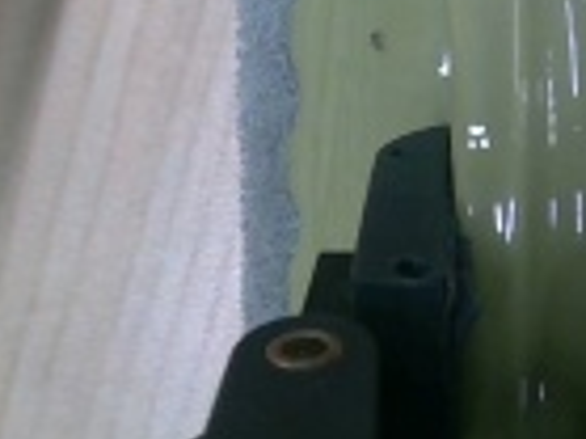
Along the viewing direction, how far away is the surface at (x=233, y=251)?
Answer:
16.4 cm
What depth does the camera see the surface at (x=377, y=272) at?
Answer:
7.7 cm
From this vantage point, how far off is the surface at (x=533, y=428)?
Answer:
8.6 cm
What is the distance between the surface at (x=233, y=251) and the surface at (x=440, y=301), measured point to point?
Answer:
9.1 cm
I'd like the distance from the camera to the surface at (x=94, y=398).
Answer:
17.3 cm
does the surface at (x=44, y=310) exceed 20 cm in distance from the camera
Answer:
No
